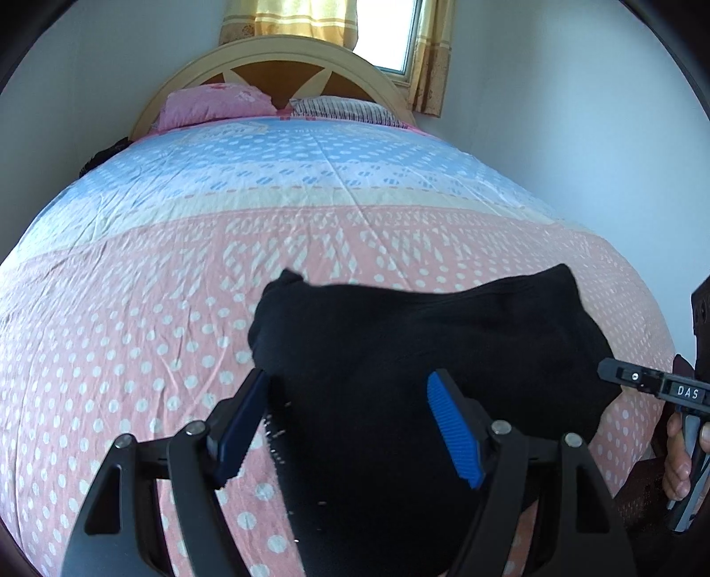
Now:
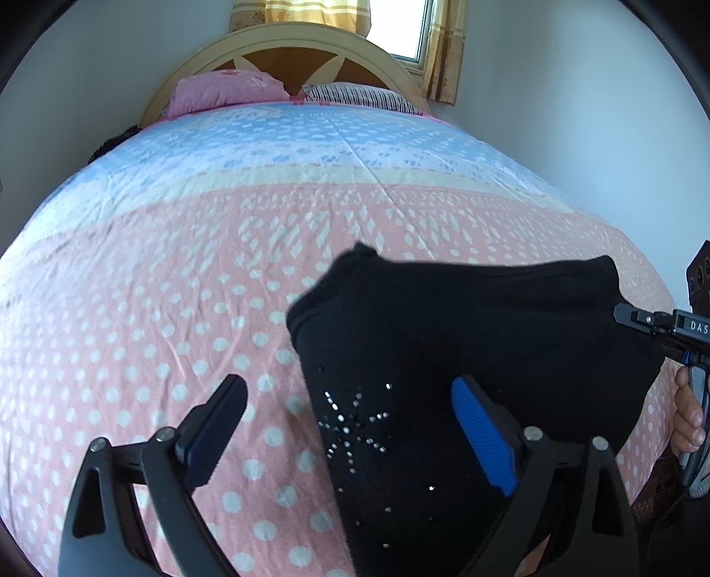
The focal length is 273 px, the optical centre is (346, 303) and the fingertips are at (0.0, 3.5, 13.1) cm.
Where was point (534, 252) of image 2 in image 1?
[506, 267]
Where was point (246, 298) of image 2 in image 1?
[230, 320]
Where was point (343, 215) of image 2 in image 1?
[320, 239]
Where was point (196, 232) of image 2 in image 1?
[185, 256]
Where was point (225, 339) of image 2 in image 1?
[212, 357]
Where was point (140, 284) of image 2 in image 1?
[135, 305]
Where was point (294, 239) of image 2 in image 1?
[274, 264]
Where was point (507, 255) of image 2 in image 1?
[477, 272]
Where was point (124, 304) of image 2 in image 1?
[121, 324]
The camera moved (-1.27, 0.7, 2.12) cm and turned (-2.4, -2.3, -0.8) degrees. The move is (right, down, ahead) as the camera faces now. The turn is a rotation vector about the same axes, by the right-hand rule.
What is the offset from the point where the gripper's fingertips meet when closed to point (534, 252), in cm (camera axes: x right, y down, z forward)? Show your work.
In image 1: (506, 267)
Lens distortion: too large to triangulate
Estimated depth ~ 25.4 cm
Right of the camera ~ 21.6 cm
Down from the camera ~ -5.9 cm
Offset = (right, down, depth) - fingertips = (21.6, -5.9, 25.4) - (0.0, 3.5, 13.1) = (21.6, -9.4, 12.3) cm
Between the fingers? no
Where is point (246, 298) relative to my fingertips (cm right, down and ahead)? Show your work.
In image 1: (230, 320)
Lens distortion: small
Corrected for the turn = (230, 320) rotated by (2.4, 2.3, 0.8) degrees = (243, 307)
Shift in y = 307 - 298 = 9 px, too small to triangulate
Estimated depth ~ 17.6 cm
Right of the camera ~ -6.8 cm
Down from the camera ~ -0.3 cm
Offset = (right, down, depth) - fingertips = (-6.8, -0.3, 17.6) - (0.0, 3.5, 13.1) = (-6.8, -3.8, 4.5) cm
Between the fingers? no
